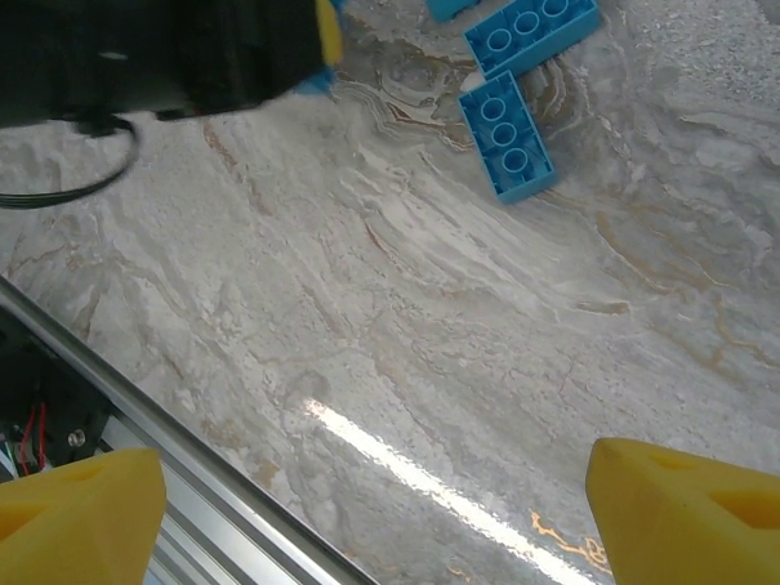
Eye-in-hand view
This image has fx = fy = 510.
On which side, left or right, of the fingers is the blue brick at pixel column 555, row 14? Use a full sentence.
Aligning the TCP with the blue brick at pixel column 555, row 14 requires a shift to the right.
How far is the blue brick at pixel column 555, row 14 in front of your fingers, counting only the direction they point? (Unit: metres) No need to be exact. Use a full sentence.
The remaining forward travel before the fingers are even with the blue brick at pixel column 555, row 14 is 0.23 m.
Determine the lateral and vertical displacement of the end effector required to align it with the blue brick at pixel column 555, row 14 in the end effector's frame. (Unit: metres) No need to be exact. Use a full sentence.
To center the blue brick at pixel column 555, row 14 on the tool axis, the gripper moves 0.10 m right and 0.08 m up.
